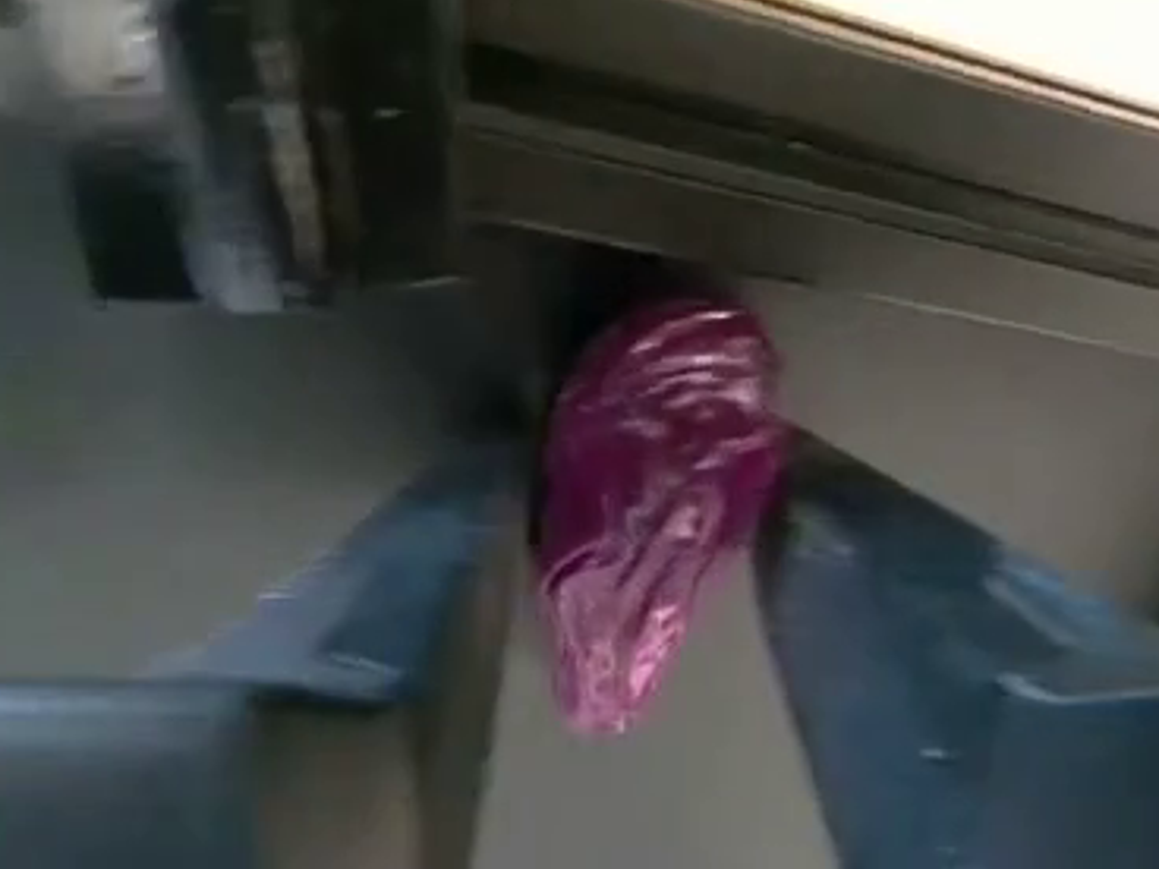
(1) Width of the purple vegetable please.
Solution: 19 millimeters
(2) What's the overall length of the purple vegetable?
Solution: 43 millimeters
(3) Estimate the camera's range to the purple vegetable.
Solution: 89 millimeters
